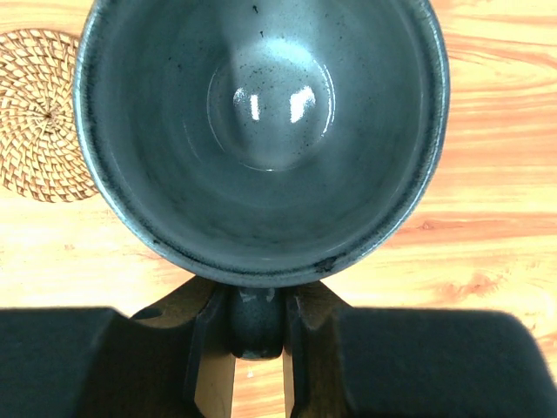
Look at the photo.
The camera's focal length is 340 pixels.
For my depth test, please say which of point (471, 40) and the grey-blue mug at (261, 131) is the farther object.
point (471, 40)
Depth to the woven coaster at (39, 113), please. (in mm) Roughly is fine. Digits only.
211
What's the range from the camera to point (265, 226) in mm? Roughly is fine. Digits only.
100
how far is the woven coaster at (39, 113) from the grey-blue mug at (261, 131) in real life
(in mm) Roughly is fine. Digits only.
173
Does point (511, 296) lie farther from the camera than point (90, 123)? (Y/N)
Y
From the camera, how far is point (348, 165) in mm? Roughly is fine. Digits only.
105
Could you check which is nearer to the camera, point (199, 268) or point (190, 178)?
point (199, 268)
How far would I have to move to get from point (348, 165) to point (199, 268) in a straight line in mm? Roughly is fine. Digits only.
54
